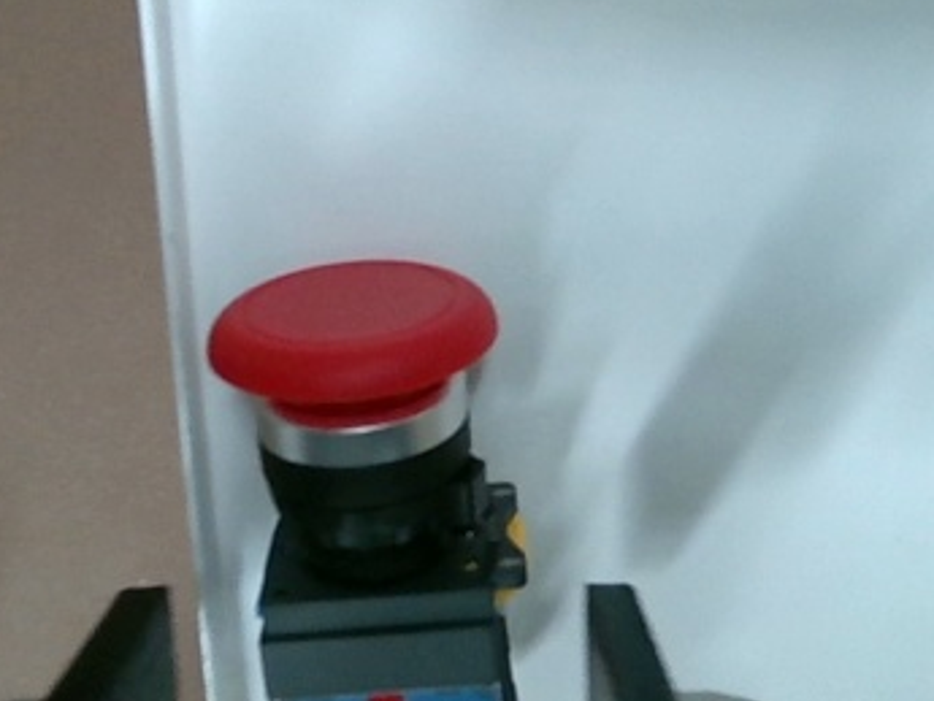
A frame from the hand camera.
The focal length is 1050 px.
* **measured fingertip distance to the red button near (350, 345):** 2 inches.
